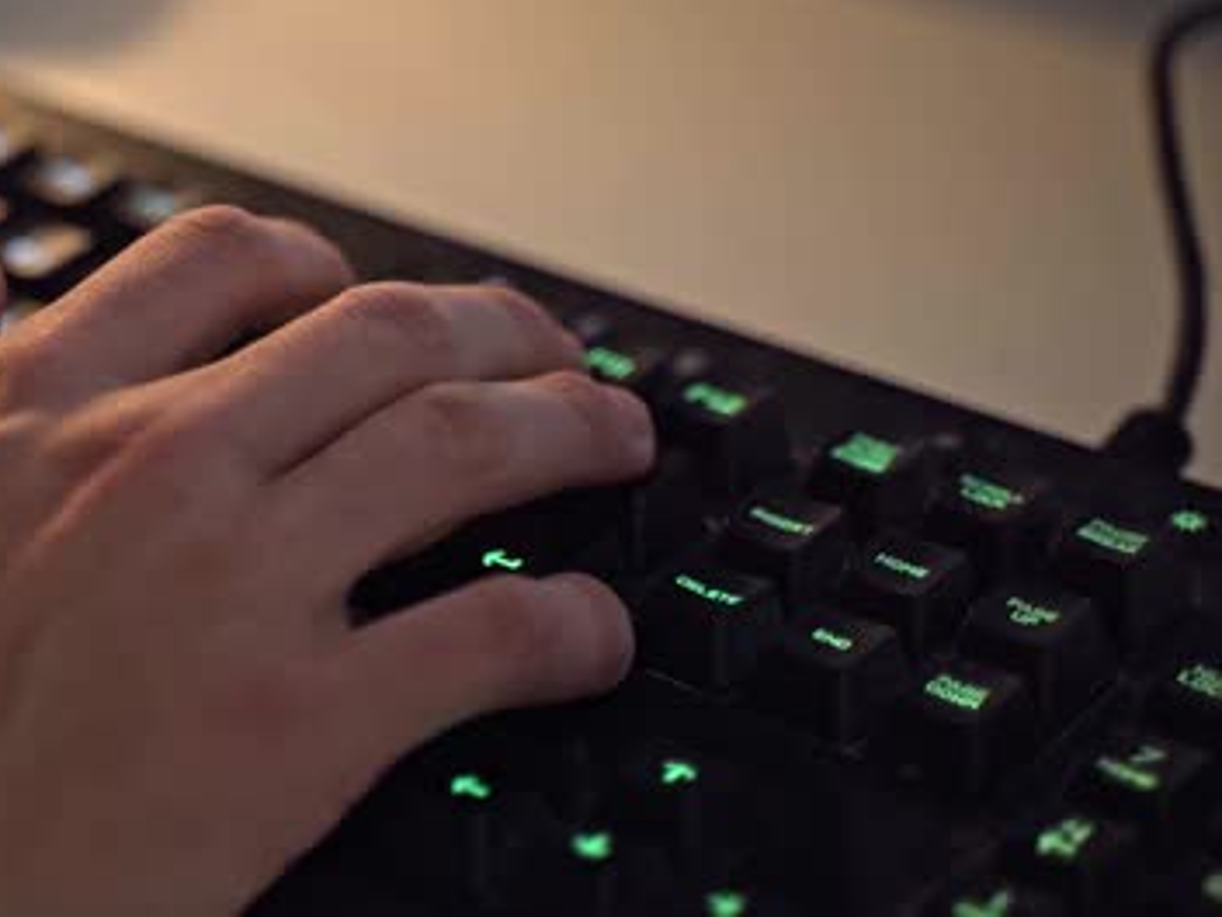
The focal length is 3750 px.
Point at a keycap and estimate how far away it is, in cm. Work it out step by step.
Pixel: (834, 675)
Opposite edges: (755, 692), (907, 658)
Span in pixels = sqrt((907 - 755)^2 + (692 - 658)^2) = 156 px
True span ≈ 1.8 cm
Distance from the camera = focal length * true span / span in pixels = 3750 * 1.8 / 156 = 43.3 cm
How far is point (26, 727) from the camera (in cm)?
42.1
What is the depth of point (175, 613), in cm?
42.7
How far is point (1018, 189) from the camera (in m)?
0.56
